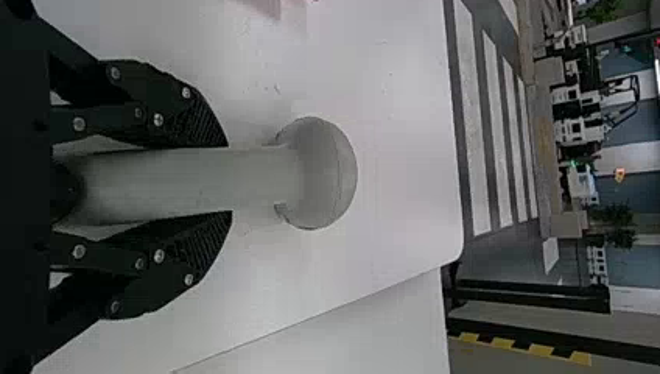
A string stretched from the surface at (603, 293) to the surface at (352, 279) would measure 2415 mm.
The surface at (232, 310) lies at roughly 219 mm from the camera.
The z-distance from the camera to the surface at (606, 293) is 2005 mm.
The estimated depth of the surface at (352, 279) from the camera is 315 mm.
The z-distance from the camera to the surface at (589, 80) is 8103 mm.
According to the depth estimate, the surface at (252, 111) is 241 mm from the camera.
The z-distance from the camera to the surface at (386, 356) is 416 mm.
